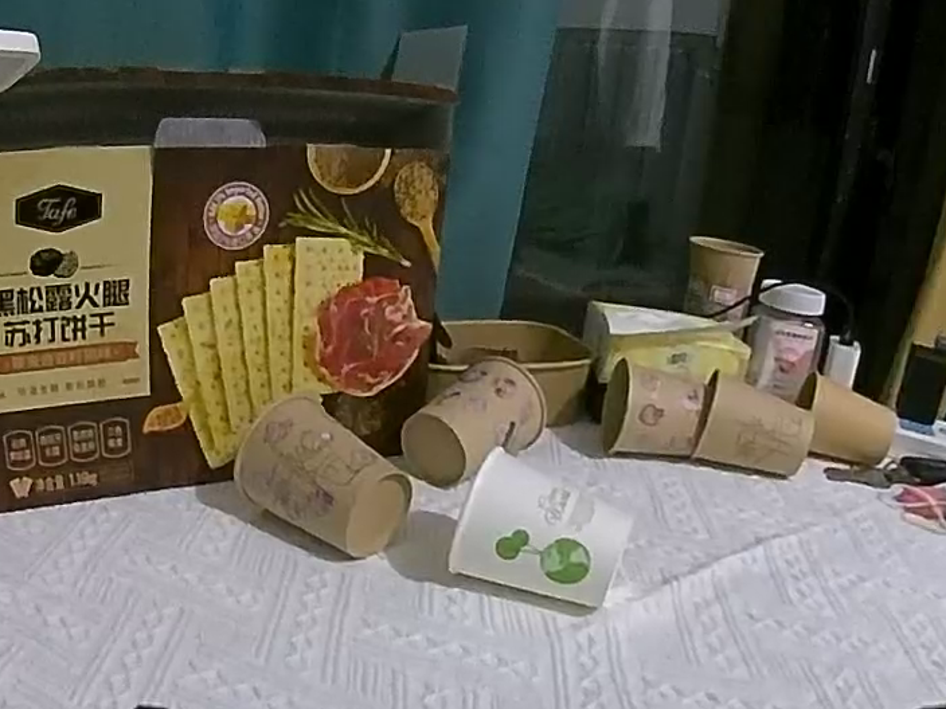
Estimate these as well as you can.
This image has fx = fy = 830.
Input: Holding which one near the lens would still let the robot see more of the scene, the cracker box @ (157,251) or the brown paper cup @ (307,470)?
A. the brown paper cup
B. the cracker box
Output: A.
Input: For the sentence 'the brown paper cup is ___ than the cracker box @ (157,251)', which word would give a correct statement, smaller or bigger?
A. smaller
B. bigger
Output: A.
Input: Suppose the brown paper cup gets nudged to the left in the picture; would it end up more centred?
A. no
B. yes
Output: A.
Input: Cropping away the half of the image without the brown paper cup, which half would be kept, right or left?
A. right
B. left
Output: B.
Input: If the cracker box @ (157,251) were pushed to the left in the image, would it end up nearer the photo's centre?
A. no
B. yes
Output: A.
